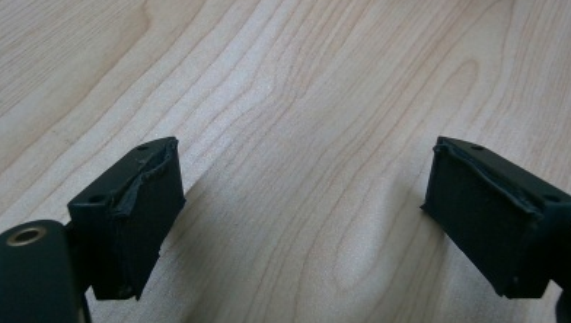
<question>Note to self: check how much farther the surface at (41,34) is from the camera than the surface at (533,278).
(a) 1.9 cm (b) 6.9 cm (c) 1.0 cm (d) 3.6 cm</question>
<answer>b</answer>
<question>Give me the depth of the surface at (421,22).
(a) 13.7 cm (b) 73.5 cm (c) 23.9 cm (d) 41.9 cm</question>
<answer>a</answer>
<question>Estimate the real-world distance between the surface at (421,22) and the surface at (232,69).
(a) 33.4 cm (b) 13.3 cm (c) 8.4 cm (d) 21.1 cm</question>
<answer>c</answer>
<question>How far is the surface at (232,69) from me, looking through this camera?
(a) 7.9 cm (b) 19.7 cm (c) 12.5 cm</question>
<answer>c</answer>
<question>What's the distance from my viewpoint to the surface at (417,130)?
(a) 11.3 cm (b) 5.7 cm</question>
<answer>a</answer>
